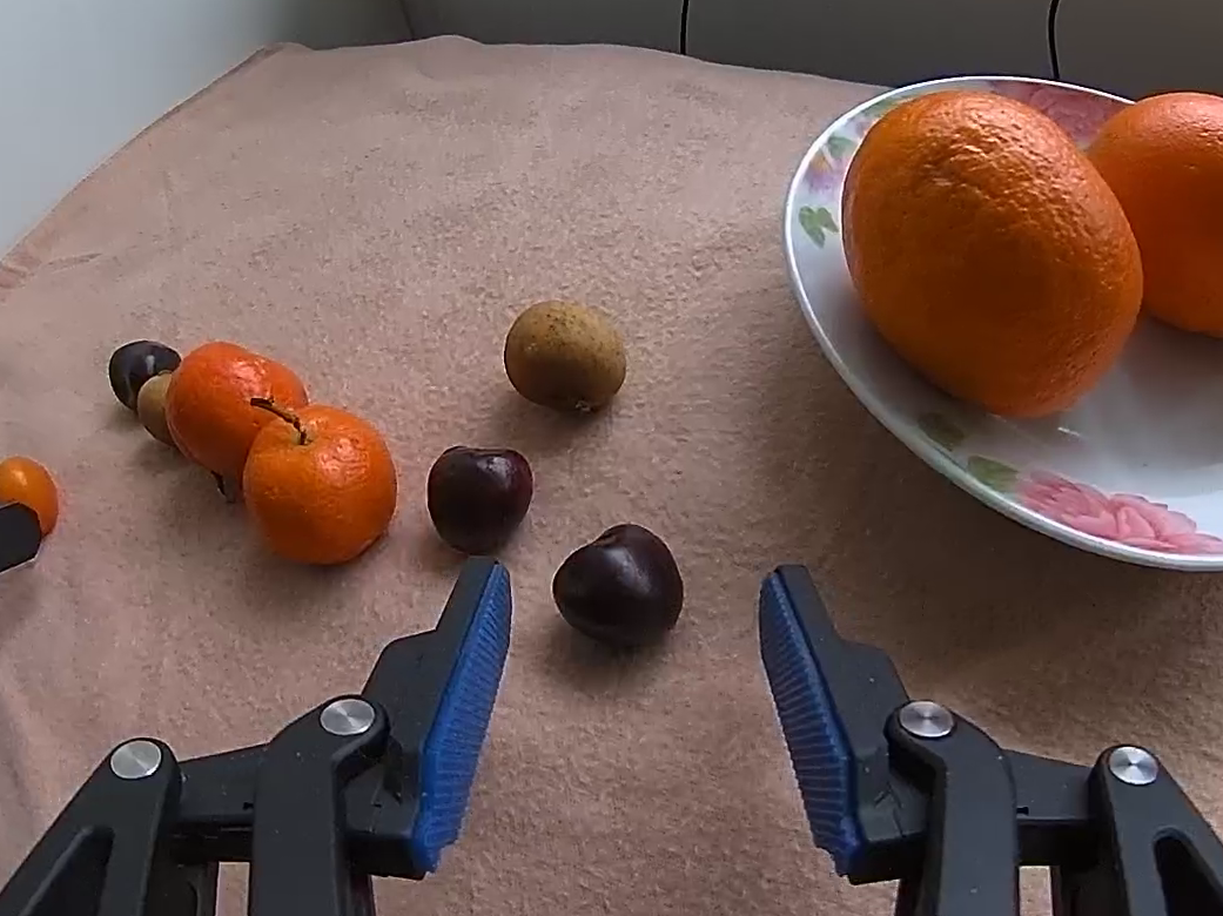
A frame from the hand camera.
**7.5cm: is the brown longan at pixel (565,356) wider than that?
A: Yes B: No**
B

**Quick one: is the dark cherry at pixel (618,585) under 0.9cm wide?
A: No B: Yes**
A

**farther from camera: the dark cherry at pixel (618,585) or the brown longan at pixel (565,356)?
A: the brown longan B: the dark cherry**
A

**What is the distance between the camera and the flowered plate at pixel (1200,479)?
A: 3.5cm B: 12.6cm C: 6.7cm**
B

